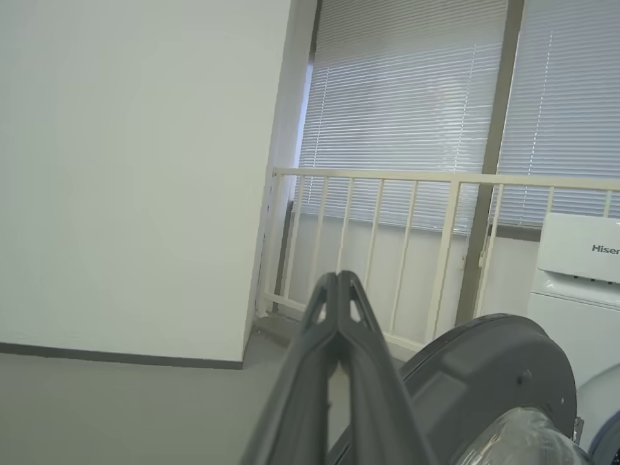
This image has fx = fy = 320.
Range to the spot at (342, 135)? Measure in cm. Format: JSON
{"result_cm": 157.8}
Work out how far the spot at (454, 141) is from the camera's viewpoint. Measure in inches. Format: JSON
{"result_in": 50.4}
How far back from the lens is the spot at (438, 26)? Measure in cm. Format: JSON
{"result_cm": 129.9}
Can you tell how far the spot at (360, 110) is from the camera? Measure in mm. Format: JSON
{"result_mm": 1518}
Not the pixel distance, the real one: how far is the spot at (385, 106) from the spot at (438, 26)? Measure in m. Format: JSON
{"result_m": 0.412}
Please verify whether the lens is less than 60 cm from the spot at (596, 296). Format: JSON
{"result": true}
